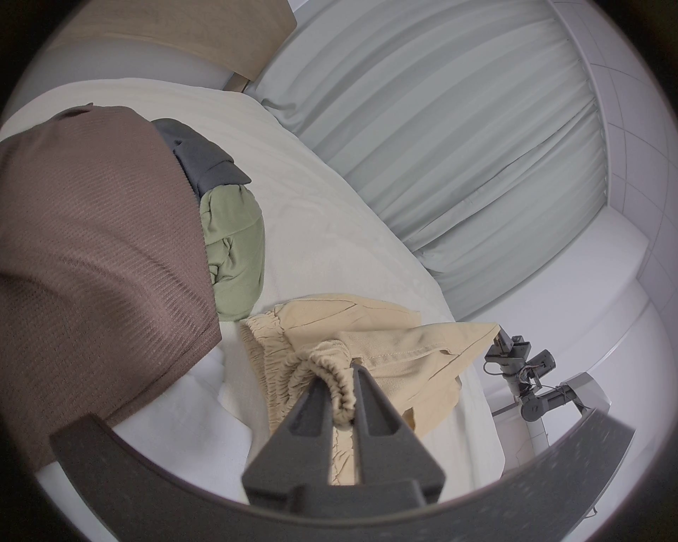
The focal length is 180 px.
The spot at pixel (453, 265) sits 1376 millimetres from the camera.
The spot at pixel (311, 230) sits 323 millimetres from the camera.
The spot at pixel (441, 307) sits 985 millimetres from the camera.
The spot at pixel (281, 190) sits 326 millimetres from the camera.
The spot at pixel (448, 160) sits 891 millimetres from the camera.
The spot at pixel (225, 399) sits 99 millimetres from the camera.
